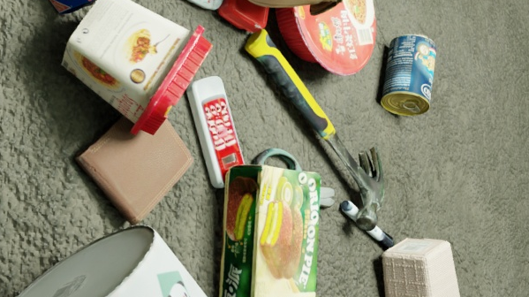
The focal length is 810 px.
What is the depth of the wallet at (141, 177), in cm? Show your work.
Edge pixels: (103, 193), (176, 130)
True span across the view: about 10.6 cm
Span in the image = sqrt((176 - 103)^2 + (193 - 130)^2) = 96 px
Distance from the camera = focal length * true span / span in the image = 810 * 10.6 / 96 = 89.4 cm
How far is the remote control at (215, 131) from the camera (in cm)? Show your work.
Edge pixels: (194, 81), (223, 186)
True span across the view: about 13.5 cm
Span in the image = sqrt((223 - 194)^2 + (186 - 81)^2) = 109 px
Distance from the camera = focal length * true span / span in the image = 810 * 13.5 / 109 = 100.3 cm
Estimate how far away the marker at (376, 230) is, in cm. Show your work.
Edge pixels: (340, 202), (391, 247)
True span across the view: about 10.1 cm
Span in the image = sqrt((391 - 340)^2 + (247 - 202)^2) = 68 px
Distance from the camera = focal length * true span / span in the image = 810 * 10.1 / 68 = 120.3 cm
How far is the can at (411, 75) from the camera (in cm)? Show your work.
Edge pixels: (414, 34), (403, 116)
True span across the view: about 13.1 cm
Span in the image = sqrt((414 - 403)^2 + (116 - 34)^2) = 83 px
Distance from the camera = focal length * true span / span in the image = 810 * 13.1 / 83 = 127.8 cm
